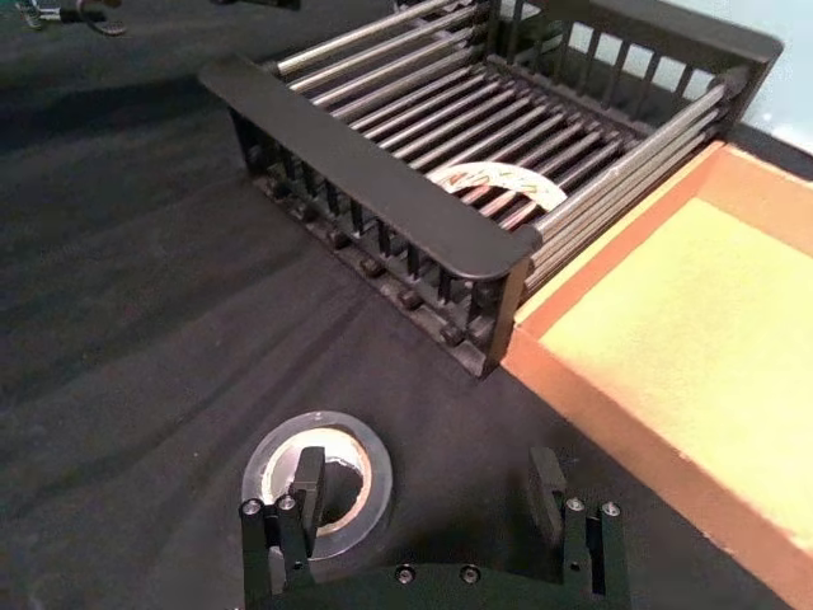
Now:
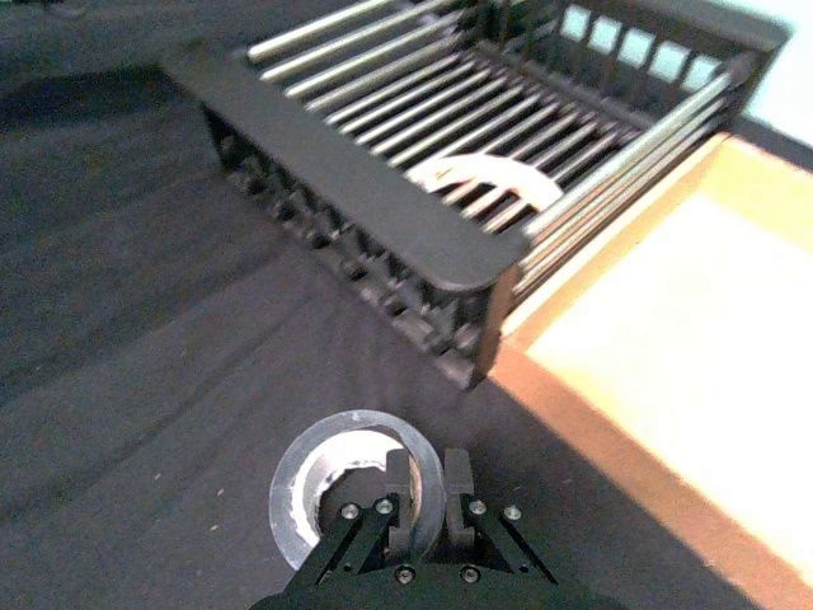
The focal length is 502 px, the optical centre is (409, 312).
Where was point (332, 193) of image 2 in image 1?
[356, 191]
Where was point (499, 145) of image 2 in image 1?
[509, 153]
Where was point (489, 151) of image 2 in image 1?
[499, 159]
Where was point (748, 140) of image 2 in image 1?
[744, 147]
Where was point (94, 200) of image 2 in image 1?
[131, 203]
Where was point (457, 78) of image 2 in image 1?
[470, 89]
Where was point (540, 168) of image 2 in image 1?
[547, 174]
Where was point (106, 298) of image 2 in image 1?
[144, 293]
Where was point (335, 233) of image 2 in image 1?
[357, 233]
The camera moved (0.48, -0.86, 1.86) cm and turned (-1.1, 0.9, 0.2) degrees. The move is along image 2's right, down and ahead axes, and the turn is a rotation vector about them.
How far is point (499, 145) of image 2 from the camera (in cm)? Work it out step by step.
In image 1: (509, 153)
Lens distortion: small
Corrected for the turn = (509, 153) rotated by (1.1, -0.9, -0.2) degrees = (501, 142)
Shift in y = 142 - 145 = -3 px, too small to triangulate
Depth by eye ~ 32.8 cm
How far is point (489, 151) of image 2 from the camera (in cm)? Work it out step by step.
In image 1: (499, 159)
Lens distortion: small
Corrected for the turn = (499, 159) rotated by (1.1, -0.9, -0.2) degrees = (491, 149)
Shift in x = 491 - 489 = 2 px, too small to triangulate
Depth by eye ~ 32.6 cm
